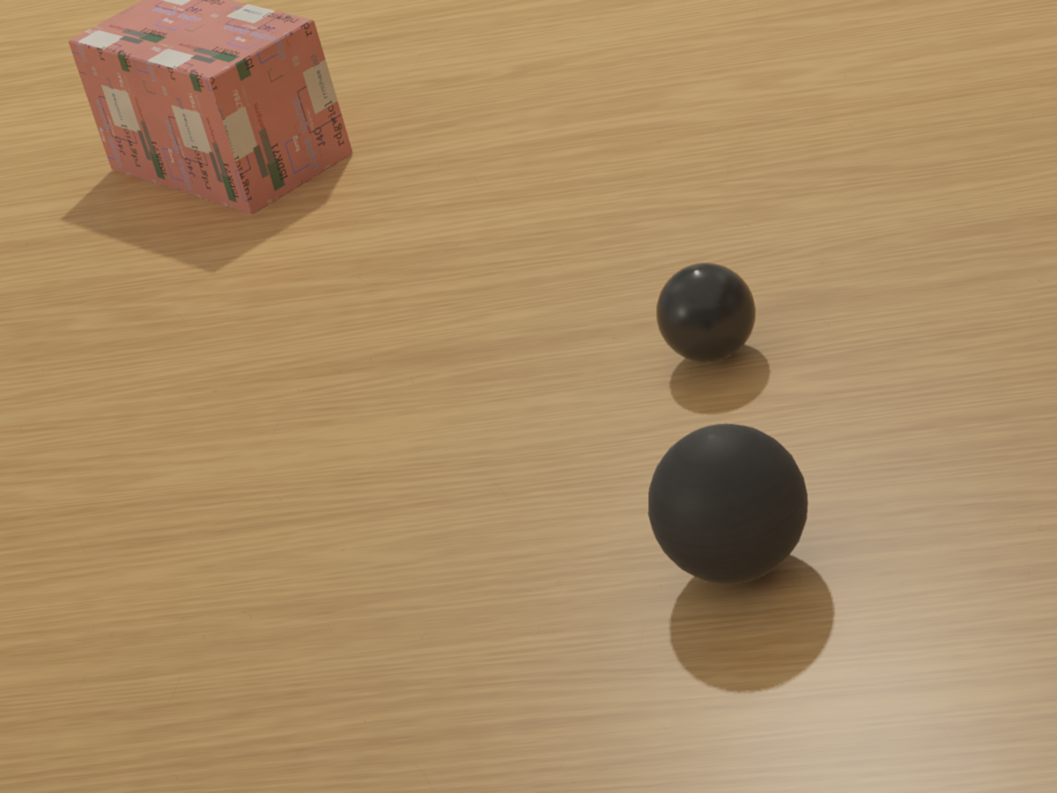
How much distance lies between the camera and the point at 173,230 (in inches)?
58.09

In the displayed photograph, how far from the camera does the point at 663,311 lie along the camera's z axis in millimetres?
1236

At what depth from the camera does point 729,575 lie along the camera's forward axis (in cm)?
109.3

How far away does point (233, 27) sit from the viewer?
1.48 metres

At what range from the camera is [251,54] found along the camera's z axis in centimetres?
144.7

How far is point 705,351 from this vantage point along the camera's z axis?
4.046 feet

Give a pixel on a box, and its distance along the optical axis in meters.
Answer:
(212,99), 1.441 meters

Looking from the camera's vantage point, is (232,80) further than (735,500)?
Yes

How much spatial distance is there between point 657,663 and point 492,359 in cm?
24.6

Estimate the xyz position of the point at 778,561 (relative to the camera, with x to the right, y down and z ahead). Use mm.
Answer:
(88, 58, 1096)

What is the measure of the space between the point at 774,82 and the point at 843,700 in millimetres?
488

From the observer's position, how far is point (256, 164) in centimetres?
146.4

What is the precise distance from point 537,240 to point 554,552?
0.25m

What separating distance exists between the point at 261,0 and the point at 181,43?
227 millimetres

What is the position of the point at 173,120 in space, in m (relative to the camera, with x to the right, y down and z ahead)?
(-0.168, -0.131, 1.478)

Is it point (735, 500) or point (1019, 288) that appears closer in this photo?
point (735, 500)

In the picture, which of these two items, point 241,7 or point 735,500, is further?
point 241,7

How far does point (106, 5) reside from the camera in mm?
1747
